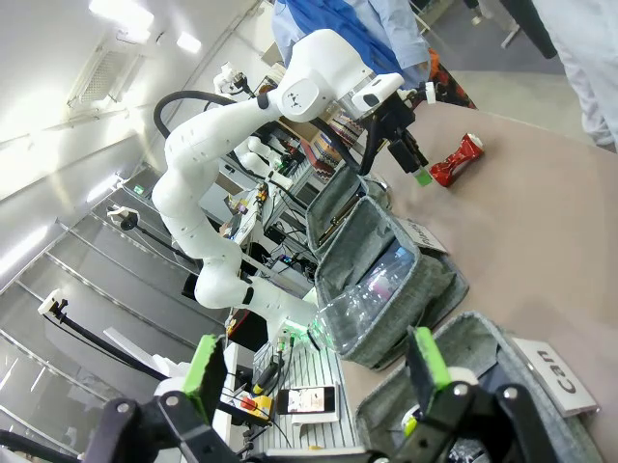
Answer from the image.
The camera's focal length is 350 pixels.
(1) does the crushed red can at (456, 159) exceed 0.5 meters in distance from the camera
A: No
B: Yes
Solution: B: Yes
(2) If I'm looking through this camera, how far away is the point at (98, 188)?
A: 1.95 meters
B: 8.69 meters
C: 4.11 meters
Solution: C: 4.11 meters
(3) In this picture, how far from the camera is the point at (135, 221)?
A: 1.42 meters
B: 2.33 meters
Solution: B: 2.33 meters
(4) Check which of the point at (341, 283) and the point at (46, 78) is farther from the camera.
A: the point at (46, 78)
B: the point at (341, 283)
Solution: A: the point at (46, 78)
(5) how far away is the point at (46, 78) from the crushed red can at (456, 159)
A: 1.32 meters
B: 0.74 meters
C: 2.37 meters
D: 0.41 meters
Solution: C: 2.37 meters
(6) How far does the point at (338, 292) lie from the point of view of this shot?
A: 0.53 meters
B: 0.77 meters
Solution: B: 0.77 meters
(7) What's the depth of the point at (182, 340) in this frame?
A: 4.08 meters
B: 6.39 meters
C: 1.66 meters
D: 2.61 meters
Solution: A: 4.08 meters
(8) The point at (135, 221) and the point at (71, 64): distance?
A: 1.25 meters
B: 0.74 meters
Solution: A: 1.25 meters
